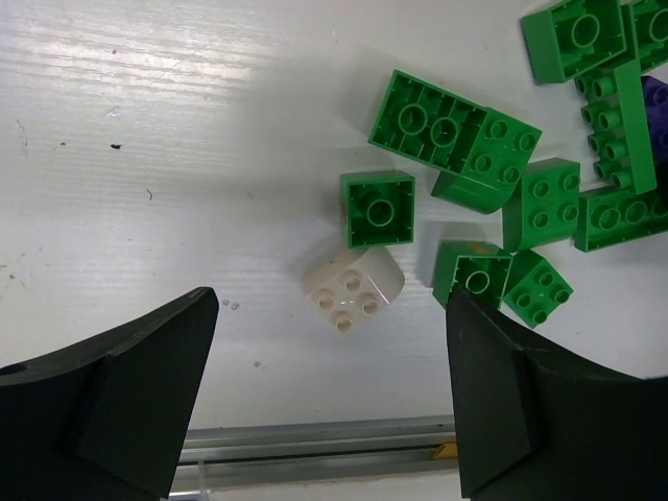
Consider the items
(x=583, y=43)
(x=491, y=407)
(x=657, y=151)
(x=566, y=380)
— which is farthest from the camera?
(x=657, y=151)

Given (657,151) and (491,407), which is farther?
(657,151)

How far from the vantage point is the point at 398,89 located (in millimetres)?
174

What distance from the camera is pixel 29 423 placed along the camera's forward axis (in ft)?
0.212

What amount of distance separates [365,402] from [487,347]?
0.567 ft

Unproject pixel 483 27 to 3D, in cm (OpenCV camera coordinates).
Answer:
(6.9, -10.5, 18.7)

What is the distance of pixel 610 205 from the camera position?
8.71 inches

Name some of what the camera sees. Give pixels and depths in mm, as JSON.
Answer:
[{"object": "pale brick", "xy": [354, 285], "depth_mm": 202}]

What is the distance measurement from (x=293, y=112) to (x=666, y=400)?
0.570 feet

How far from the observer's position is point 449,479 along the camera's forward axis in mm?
282

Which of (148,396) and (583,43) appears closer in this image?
(148,396)

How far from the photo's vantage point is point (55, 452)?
0.071m

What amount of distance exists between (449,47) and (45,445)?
20.3 centimetres

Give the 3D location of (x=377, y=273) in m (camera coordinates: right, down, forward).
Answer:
(0.021, 0.010, 0.204)

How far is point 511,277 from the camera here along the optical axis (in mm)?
223

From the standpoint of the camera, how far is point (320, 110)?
0.189 m

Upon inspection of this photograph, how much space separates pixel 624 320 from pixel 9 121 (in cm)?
35.4

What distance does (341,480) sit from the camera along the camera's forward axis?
26.8cm
